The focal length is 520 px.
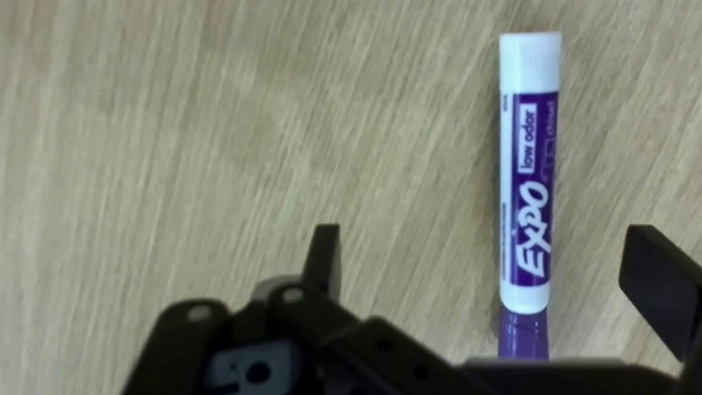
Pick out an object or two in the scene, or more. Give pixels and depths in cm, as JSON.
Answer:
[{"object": "marker", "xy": [529, 190], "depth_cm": 16.2}]

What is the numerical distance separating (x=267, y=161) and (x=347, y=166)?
27mm

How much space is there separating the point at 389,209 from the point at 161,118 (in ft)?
0.266

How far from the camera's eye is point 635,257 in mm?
148

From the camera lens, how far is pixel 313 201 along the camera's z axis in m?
0.182

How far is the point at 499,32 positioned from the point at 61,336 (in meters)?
0.188

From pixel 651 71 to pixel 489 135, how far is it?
5.6 cm

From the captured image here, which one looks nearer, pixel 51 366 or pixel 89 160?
pixel 89 160

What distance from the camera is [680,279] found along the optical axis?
125mm

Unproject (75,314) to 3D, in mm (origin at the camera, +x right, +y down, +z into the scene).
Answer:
(-99, 42, 197)

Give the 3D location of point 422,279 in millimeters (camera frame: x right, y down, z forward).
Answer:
(26, 30, 191)

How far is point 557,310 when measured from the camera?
191 millimetres

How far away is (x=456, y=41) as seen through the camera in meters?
0.164

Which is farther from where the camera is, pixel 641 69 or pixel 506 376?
pixel 641 69

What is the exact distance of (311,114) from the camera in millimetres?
172

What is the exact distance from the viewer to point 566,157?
0.175 m

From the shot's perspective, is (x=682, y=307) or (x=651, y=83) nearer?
(x=682, y=307)

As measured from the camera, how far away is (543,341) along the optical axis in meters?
0.182
